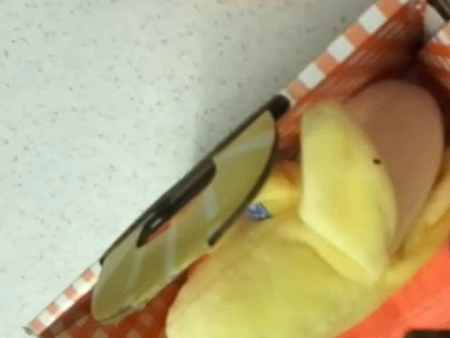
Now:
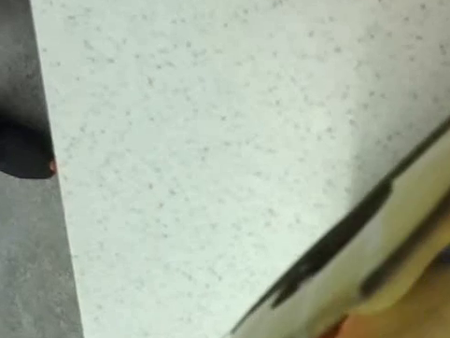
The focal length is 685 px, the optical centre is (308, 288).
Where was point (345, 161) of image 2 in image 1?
[172, 130]
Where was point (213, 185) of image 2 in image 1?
[62, 143]
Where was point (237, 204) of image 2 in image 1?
[83, 160]
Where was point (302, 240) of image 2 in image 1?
[139, 192]
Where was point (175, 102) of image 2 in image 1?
[28, 72]
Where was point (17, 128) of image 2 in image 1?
out of view
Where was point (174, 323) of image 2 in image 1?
[28, 261]
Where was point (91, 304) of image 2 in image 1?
out of view
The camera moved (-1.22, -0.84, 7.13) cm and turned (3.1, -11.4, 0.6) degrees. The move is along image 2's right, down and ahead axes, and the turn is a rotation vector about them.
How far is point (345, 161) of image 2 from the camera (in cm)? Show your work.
Same point in image 1: (172, 130)
Lens distortion: small
Corrected for the turn = (172, 130) rotated by (-3.1, 11.4, -0.6) degrees = (309, 172)
Shift in x = 309 − 345 = -36 px
Pixels from centre = 309 − 308 = 1 px
Depth = (focal length × move right − pixels from centre × move ahead) ÷ shift = (685 × (-1.22) − 1 × 7.13) ÷ (-36) = (-835.7 − 7.13) ÷ (-36) = -842.83 ÷ (-36) = 23.4 cm
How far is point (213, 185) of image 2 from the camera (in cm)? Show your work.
Same point in image 1: (62, 143)
Lens distortion: small
Corrected for the turn = (62, 143) rotated by (-3.1, 11.4, -0.6) degrees = (208, 189)
Shift in x = 208 − 213 = -5 px, too small to triangulate
Depth ≈ 25.9 cm
